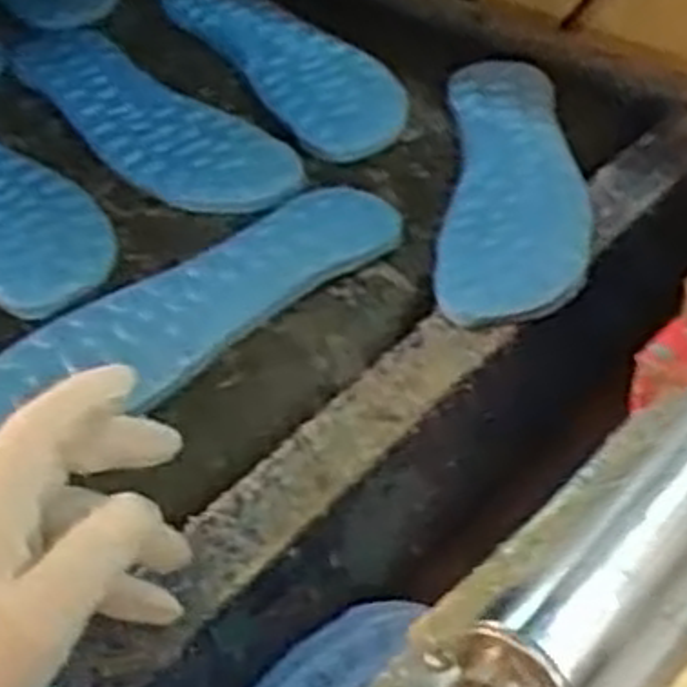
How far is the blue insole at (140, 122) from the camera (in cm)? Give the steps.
Edges: (14, 48), (276, 204)
Actual size ≈ 19.0 cm
Size in pixels = √((276 - 14)² + (204 - 48)²) = 305 px
Focal length ≈ 1240 px
Depth = focal length · actual size / size in pixels = 1240 · 19.0 / 305 = 77.2 cm
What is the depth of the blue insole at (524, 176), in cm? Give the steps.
Edges: (522, 62), (505, 323)
Actual size ≈ 15.3 cm
Size in pixels = √((522 - 505)² + (323 - 62)²) = 262 px
Depth = focal length · actual size / size in pixels = 1240 · 15.3 / 262 = 72.4 cm
